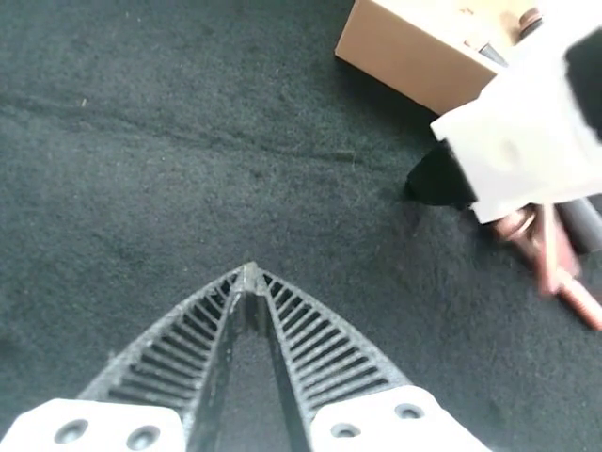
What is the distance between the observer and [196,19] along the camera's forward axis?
0.201m

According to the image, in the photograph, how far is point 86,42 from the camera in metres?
0.182

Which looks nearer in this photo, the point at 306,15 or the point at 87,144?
the point at 87,144

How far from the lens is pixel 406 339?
0.565ft

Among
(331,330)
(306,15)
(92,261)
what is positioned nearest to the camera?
(331,330)

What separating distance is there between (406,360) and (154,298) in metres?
0.099

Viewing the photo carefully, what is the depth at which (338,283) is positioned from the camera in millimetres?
172

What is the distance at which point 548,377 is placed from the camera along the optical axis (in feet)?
0.602

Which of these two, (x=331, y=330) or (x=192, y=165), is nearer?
(x=331, y=330)

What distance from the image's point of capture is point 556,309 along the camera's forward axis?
19.6 centimetres

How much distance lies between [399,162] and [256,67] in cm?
8.0

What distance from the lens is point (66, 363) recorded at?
13.9 cm

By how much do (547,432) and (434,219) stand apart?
3.86 inches

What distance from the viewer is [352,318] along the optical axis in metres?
0.169

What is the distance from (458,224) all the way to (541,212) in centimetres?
3.6

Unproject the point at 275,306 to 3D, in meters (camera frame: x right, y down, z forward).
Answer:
(-0.004, 0.022, 0.108)

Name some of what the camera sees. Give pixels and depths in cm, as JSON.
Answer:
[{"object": "box", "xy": [414, 48], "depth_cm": 17.9}]

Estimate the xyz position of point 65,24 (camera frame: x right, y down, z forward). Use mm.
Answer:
(-97, -83, 183)
